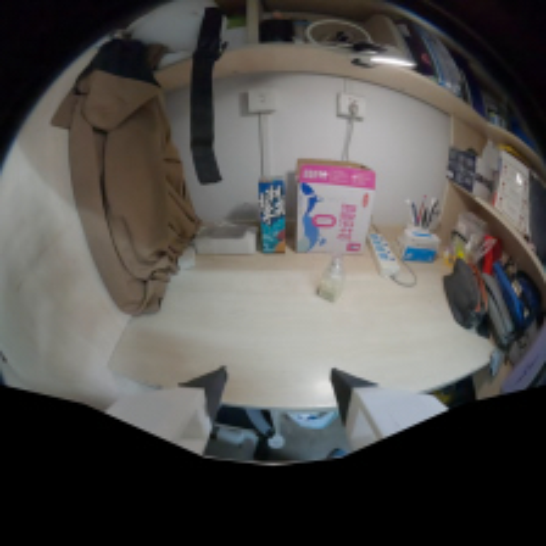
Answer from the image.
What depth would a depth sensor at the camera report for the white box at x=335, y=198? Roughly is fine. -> 548 millimetres
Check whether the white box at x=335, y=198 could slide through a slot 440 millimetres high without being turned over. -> yes
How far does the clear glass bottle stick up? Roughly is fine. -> 106 millimetres
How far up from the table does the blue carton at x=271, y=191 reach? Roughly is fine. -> 232 millimetres
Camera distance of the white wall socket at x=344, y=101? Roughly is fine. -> 483 millimetres
